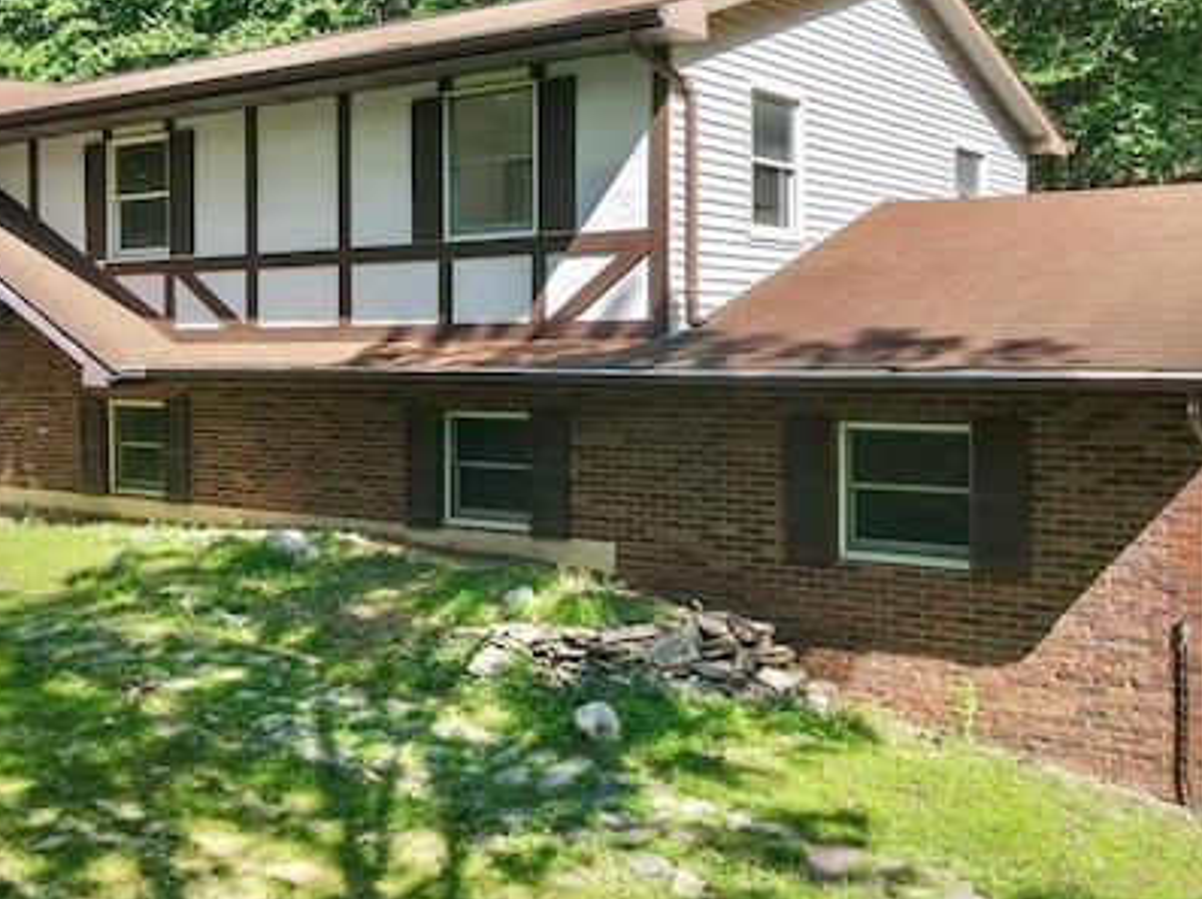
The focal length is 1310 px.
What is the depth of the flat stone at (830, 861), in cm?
648.8
